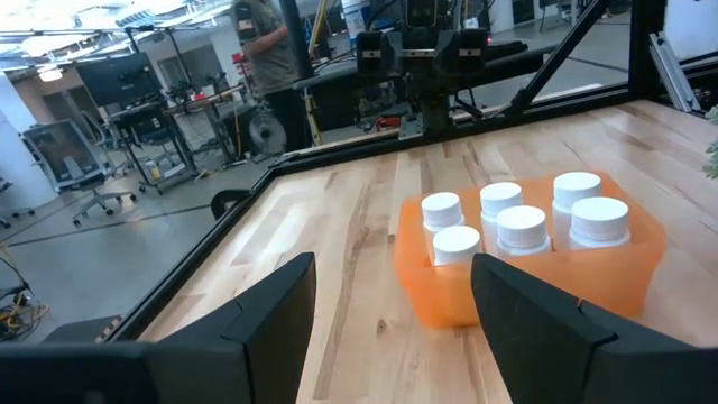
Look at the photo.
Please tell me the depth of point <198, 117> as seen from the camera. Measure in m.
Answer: 3.639 metres
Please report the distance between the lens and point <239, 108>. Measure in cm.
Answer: 362.0 centimetres
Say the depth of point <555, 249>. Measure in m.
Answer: 0.281 metres
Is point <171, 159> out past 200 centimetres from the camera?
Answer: yes
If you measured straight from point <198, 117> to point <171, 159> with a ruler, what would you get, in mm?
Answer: 551 millimetres
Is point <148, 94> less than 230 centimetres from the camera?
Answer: no
